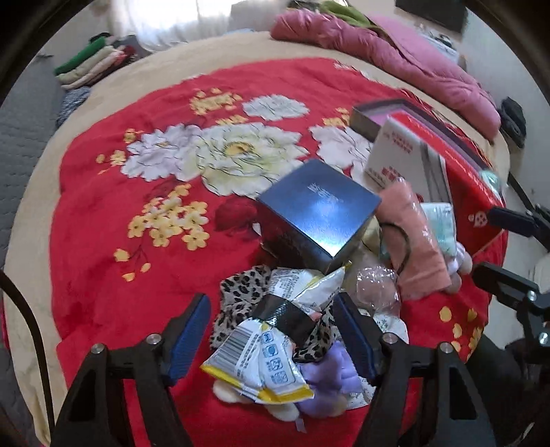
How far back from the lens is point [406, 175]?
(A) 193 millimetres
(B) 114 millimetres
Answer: (A)
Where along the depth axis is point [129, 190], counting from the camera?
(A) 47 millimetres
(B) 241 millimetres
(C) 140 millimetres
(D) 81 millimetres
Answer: (B)
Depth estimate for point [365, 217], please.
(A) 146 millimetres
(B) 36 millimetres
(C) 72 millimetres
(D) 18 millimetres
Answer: (A)
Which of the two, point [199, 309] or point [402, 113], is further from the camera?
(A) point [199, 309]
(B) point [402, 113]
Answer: (B)
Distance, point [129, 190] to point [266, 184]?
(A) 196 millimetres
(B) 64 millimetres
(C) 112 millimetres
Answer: (A)
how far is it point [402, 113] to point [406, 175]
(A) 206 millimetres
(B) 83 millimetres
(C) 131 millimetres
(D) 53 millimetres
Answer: (B)
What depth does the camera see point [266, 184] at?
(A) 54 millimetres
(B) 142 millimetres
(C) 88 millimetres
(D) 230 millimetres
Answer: (D)
